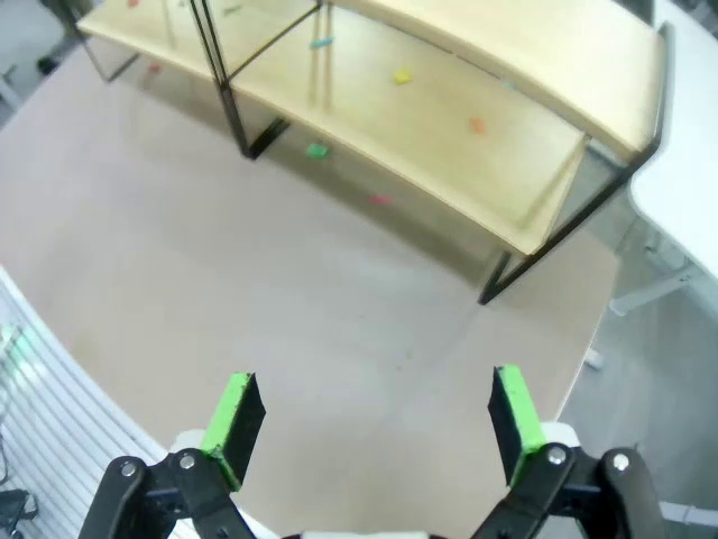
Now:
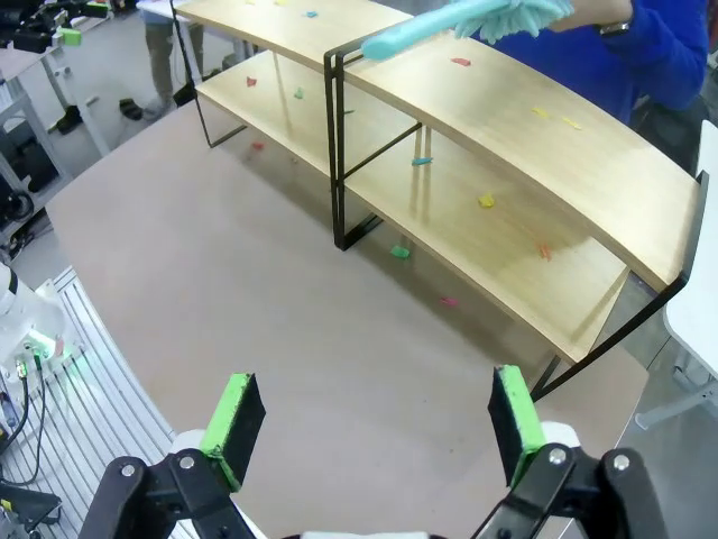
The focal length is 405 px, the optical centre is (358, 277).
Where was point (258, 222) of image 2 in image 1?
[160, 149]
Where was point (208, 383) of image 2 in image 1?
[130, 336]
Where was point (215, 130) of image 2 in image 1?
[110, 63]
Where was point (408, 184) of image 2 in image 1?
[307, 72]
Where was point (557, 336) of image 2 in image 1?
[503, 227]
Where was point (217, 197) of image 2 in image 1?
[116, 132]
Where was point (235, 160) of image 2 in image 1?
[134, 89]
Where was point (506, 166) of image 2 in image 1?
[399, 18]
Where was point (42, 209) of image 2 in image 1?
out of view
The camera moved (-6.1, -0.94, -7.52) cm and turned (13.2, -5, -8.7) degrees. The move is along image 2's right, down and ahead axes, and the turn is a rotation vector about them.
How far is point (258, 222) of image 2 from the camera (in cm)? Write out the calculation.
Same point in image 1: (160, 149)
Lens distortion: too large to triangulate
Depth: about 71.7 cm
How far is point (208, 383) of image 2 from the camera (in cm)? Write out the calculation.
Same point in image 1: (130, 336)
Lens distortion: too large to triangulate
Depth: about 56.2 cm
